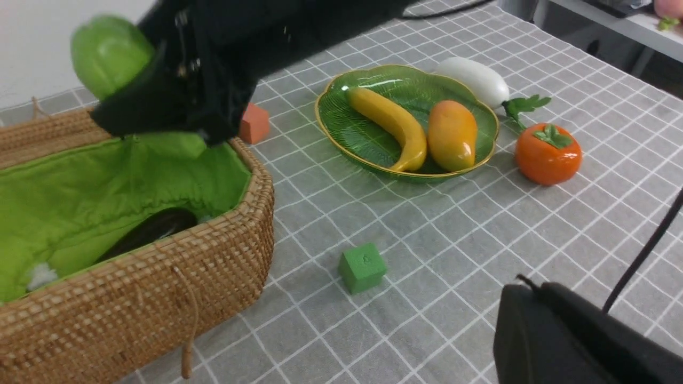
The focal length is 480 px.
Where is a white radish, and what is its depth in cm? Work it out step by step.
Location: (471, 79)
Edge pixels: (445, 59), (510, 100)
Span in pixels = sqrt((510 - 445)^2 + (100 - 59)^2) = 77 px
Physical span ≈ 12.5 cm
Depth = focal length * physical span / span in pixels = 480 * 12.5 / 77 = 77.9 cm
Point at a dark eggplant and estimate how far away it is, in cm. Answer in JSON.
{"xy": [149, 232], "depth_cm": 46.7}
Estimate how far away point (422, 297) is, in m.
0.515
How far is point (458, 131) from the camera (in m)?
0.608
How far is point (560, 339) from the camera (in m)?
0.091
